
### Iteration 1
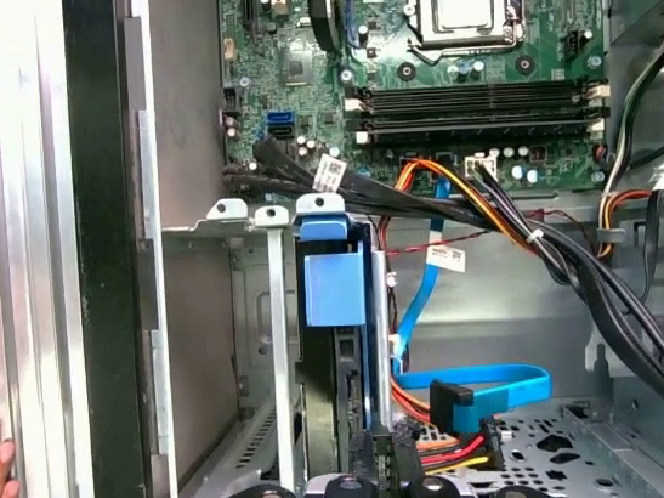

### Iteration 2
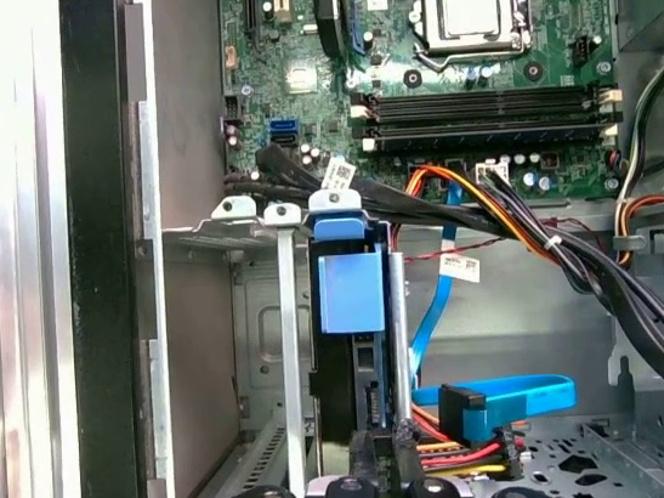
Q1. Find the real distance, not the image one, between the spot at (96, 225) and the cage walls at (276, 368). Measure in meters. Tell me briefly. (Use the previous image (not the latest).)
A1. Just about 0.080m.

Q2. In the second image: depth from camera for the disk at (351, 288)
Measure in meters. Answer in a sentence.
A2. The disk at (351, 288) sits about 0.160m away.

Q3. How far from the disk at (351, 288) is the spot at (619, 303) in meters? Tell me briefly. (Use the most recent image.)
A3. Estimated: 0.130m.

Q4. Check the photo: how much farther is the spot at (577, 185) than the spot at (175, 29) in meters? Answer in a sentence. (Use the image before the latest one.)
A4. The gap is 0.048m.

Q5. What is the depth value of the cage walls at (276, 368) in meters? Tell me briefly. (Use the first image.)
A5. 0.179m.

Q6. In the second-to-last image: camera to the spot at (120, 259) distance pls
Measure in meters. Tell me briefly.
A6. Looks like 0.163m.

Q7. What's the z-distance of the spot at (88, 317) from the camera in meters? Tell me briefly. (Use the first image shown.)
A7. Close to 0.165m.

